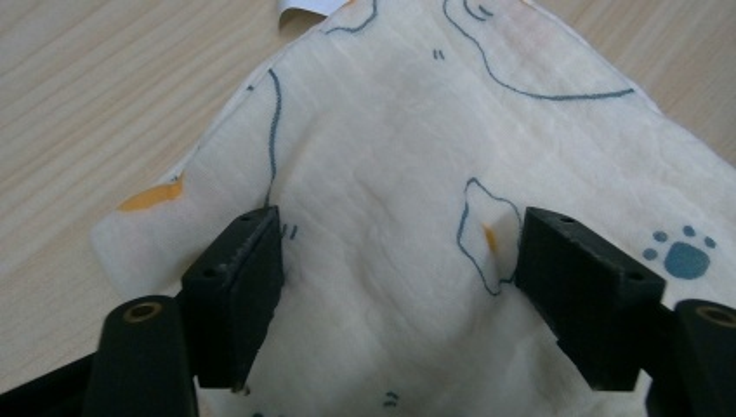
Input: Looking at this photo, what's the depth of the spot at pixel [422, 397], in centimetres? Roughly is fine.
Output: Maybe 9 cm.
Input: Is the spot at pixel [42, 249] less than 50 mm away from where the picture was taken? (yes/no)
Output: no
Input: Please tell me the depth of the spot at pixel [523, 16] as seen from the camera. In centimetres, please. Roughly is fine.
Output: I'd say 11 cm.
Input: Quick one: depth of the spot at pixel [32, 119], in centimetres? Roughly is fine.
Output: Roughly 12 cm from the viewpoint.
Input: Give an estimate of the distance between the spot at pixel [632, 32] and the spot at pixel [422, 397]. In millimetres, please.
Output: ~144 mm
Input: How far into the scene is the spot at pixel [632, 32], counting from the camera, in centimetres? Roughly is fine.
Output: Close to 14 cm.
